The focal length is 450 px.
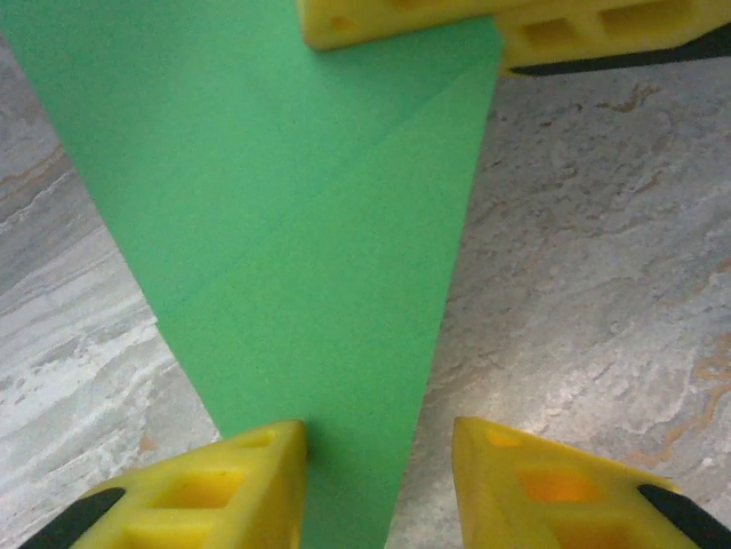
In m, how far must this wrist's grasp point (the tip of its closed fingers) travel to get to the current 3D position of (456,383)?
0.029

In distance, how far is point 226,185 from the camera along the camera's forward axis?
0.099 metres

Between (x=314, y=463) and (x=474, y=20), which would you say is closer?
(x=474, y=20)

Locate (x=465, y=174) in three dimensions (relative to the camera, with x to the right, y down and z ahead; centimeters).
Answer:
(1.4, -1.5, 6.8)

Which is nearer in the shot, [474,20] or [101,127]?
[474,20]

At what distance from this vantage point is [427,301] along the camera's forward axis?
0.078 metres

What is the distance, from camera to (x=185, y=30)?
0.098 m

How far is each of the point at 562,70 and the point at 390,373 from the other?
0.195ft

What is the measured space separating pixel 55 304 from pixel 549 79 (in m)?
0.140

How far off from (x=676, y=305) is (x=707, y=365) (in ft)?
0.054

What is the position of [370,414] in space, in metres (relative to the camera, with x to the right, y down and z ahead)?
(0.000, 0.028, 0.089)

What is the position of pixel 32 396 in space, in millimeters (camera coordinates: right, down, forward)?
(-88, 32, 116)

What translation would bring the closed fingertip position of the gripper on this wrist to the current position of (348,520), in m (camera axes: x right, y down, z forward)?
(-0.006, 0.019, 0.005)

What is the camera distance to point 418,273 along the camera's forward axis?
0.077 m

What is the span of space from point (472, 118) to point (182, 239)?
7.4 cm

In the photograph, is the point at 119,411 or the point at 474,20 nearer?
the point at 474,20

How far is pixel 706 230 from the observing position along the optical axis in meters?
0.111

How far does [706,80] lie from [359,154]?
0.098 meters

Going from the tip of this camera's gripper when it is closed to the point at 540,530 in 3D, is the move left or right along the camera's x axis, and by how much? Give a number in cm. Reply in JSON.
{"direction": "right", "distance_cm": 1.9}

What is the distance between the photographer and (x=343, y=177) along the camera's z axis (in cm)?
8.1

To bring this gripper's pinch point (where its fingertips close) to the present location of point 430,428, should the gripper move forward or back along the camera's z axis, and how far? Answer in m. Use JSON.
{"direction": "forward", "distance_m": 0.019}

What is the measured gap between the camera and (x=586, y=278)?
0.112 meters

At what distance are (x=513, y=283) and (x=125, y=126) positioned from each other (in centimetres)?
10.4

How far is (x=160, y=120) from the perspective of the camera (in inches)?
4.11

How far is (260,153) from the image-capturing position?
9.2 centimetres
